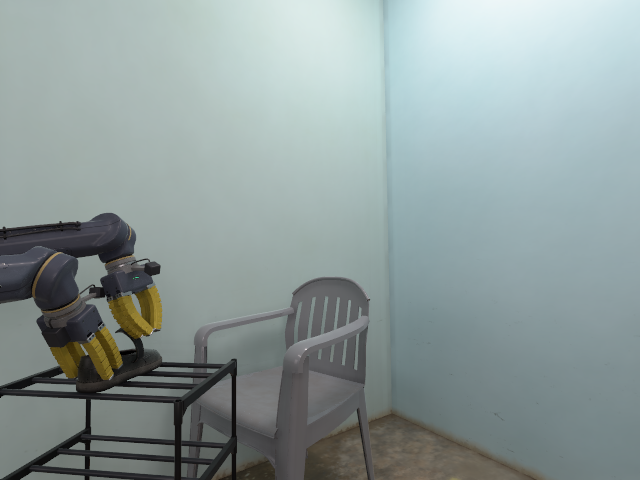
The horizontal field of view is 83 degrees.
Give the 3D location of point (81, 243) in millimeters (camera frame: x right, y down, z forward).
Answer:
(-499, 7, 751)

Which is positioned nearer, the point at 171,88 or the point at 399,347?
the point at 171,88

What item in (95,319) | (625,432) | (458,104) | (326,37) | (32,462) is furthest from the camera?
(326,37)

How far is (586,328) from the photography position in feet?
4.283

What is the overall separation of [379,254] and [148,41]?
1.472 meters

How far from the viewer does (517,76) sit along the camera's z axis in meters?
1.521

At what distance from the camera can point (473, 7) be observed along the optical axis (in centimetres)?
169.0

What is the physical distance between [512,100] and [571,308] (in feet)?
2.893

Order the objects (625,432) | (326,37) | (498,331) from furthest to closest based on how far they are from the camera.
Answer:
(326,37) → (498,331) → (625,432)

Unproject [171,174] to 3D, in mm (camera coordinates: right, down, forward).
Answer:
(-581, -256, 1406)

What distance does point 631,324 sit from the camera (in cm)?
120.3

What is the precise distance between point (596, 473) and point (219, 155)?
185.7 centimetres

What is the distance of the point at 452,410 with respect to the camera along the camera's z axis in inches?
68.53

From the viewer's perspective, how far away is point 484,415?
5.283 feet

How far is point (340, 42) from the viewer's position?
195.5 centimetres

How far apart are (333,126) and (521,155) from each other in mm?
901

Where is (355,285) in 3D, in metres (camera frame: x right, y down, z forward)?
(0.142, 0.182, 1.439)

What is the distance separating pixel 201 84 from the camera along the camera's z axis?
149.3 cm

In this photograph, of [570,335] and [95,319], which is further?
[570,335]

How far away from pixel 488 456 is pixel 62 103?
7.160 ft

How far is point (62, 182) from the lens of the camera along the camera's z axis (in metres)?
1.200

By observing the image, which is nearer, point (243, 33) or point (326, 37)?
point (243, 33)

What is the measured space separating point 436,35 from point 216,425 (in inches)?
79.75
